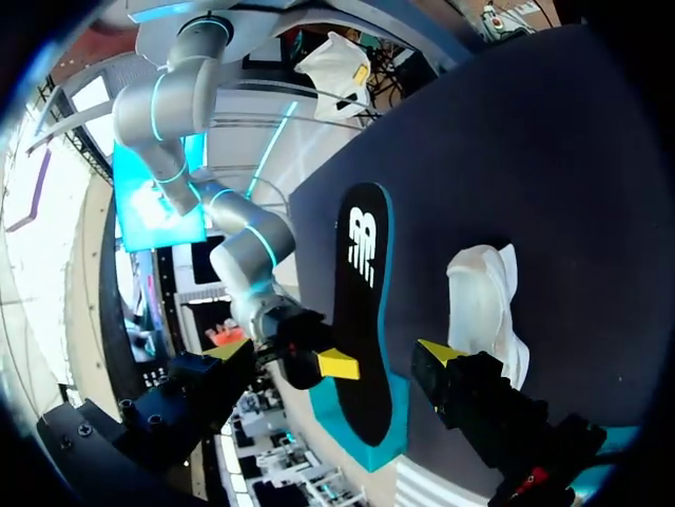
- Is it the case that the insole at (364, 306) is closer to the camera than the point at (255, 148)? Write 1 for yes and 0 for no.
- 1
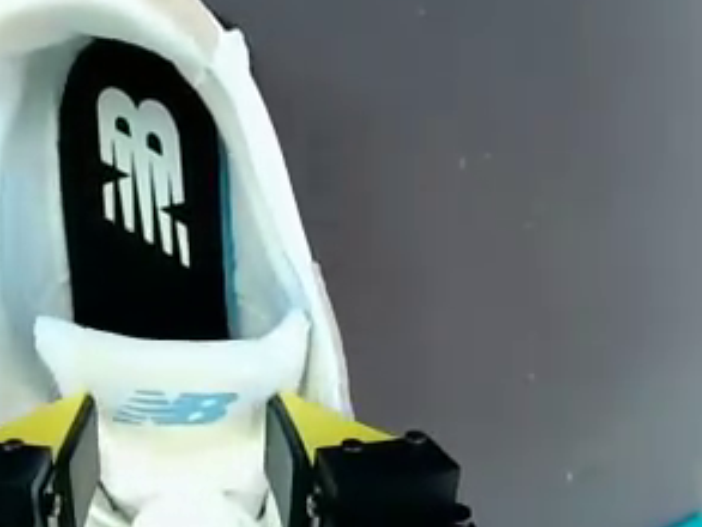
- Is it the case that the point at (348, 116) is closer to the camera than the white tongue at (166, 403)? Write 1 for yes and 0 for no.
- 0
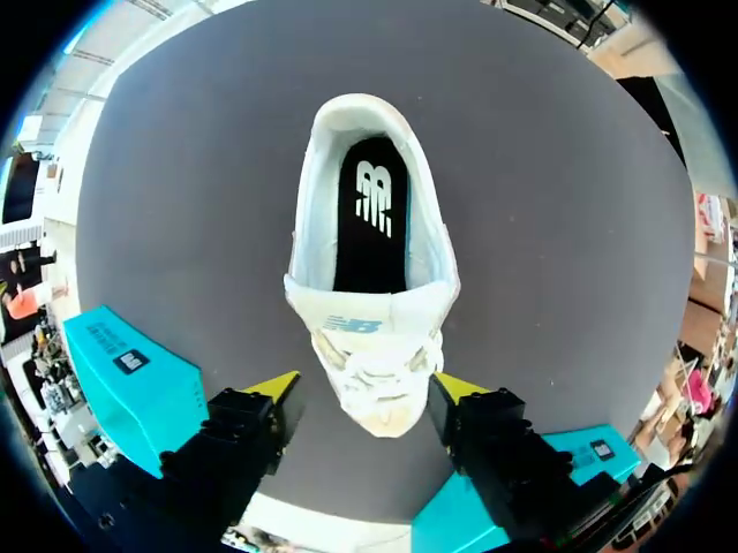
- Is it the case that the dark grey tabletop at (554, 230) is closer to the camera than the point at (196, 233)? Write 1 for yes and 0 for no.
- 1
